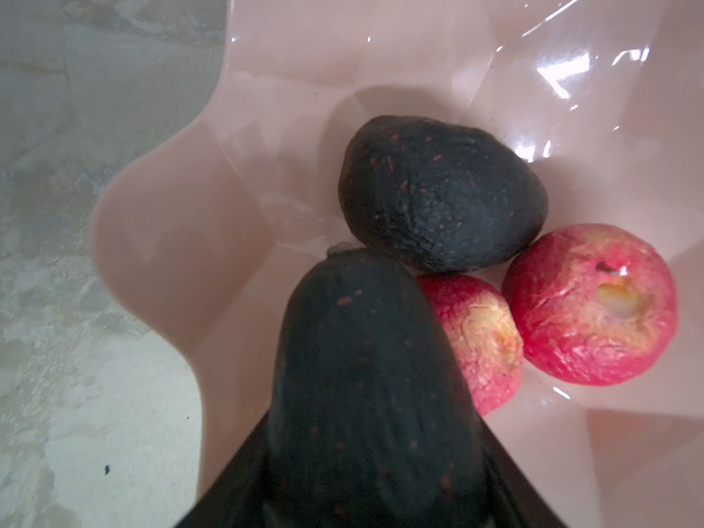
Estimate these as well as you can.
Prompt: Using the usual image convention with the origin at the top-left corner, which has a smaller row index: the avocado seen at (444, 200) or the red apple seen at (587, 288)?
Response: the avocado

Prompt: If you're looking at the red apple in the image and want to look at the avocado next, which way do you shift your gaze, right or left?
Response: left

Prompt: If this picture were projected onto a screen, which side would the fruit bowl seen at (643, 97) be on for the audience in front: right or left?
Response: right

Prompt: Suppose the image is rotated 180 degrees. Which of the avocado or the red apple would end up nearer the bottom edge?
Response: the avocado

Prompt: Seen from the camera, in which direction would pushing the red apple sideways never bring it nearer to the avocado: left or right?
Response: right

